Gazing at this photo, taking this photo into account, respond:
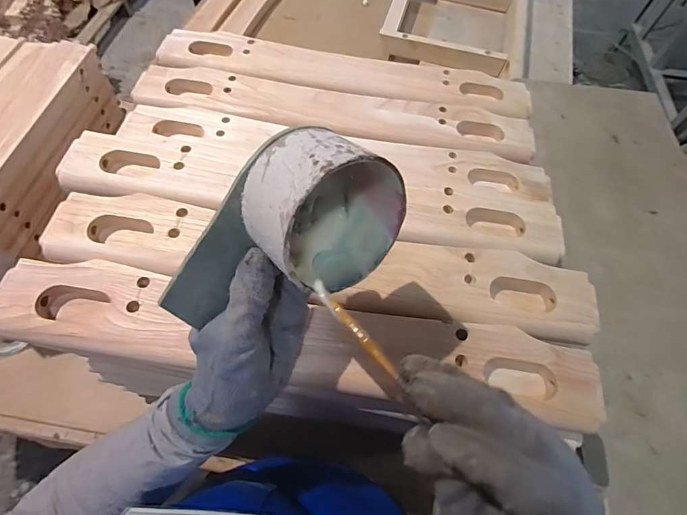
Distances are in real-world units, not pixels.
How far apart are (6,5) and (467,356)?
1905 mm

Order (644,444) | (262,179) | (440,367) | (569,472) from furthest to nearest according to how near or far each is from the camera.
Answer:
(644,444), (262,179), (440,367), (569,472)

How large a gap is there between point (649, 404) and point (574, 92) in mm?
540

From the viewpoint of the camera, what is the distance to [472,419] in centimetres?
15.6

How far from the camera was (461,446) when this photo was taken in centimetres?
14.9

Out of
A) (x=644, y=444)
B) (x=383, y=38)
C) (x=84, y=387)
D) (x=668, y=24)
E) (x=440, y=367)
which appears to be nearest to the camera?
(x=440, y=367)

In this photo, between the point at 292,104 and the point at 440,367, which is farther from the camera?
the point at 292,104

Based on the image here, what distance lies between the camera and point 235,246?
8.94 inches

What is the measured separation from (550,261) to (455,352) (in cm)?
13.6

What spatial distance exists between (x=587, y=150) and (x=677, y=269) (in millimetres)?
244

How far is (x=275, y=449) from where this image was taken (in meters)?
0.53

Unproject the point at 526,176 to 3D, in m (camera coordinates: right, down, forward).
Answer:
(0.210, -0.093, 0.451)

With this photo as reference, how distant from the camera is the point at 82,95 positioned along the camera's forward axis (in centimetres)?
50.5

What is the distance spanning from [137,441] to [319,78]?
44.2 centimetres

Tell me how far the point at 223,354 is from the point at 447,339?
0.18m

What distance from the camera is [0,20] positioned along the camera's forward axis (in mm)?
1351

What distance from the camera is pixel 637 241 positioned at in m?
0.58

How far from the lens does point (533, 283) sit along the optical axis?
0.36 m

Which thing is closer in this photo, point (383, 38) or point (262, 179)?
point (262, 179)

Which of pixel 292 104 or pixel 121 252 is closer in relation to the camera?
pixel 121 252

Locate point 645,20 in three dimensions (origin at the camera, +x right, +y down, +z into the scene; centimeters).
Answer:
(160.3, -125.9, 208.8)

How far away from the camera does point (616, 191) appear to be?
0.65 m

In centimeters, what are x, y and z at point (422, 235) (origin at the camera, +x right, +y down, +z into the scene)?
(7.5, -2.1, 37.6)
